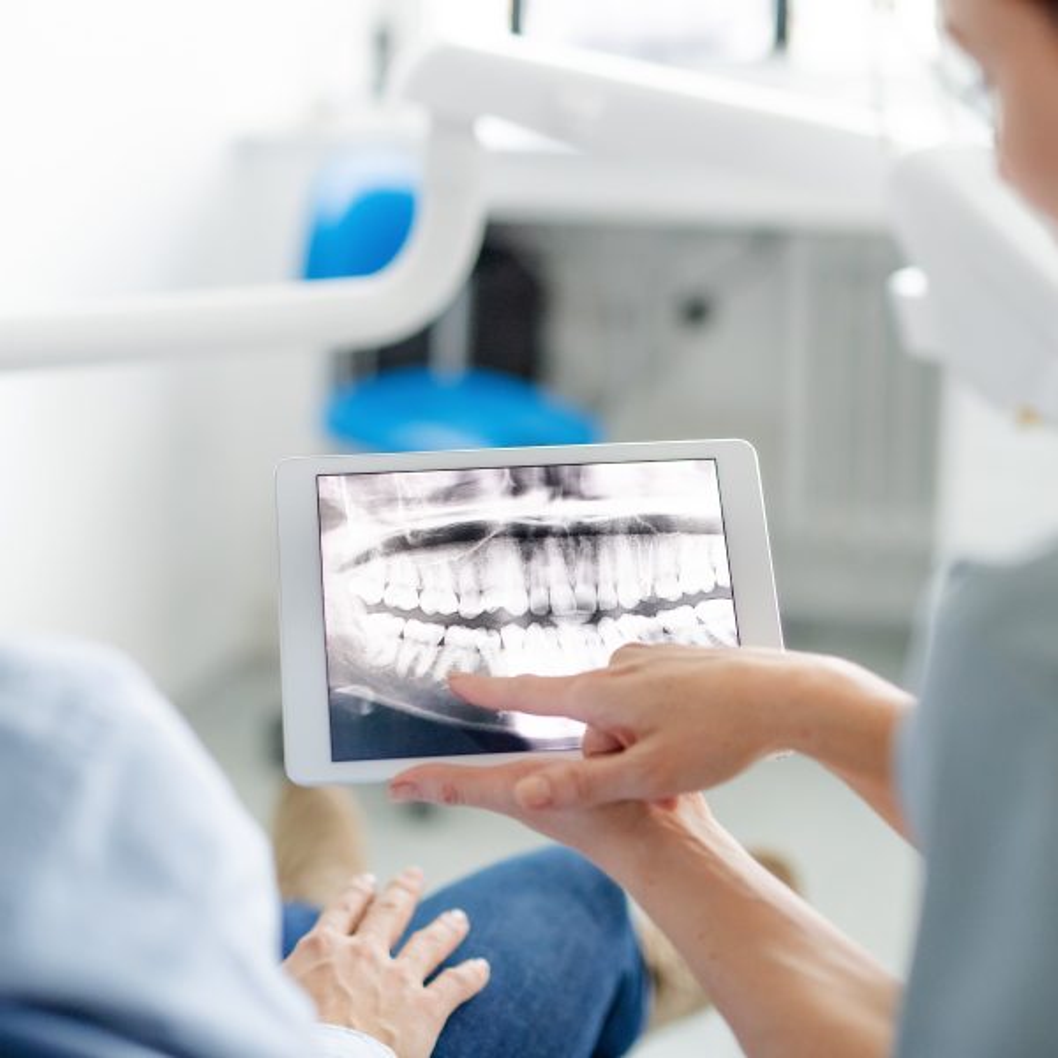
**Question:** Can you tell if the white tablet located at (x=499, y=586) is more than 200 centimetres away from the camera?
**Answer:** no

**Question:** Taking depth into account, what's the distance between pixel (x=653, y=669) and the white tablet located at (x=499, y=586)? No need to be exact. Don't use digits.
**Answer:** fourteen centimetres

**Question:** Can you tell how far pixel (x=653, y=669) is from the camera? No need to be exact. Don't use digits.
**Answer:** one hundred fifteen centimetres

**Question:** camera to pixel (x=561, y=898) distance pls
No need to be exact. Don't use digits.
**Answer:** one hundred forty centimetres

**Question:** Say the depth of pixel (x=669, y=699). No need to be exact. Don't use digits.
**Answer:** one hundred fourteen centimetres

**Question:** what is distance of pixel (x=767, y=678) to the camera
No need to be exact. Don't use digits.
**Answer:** one hundred thirteen centimetres

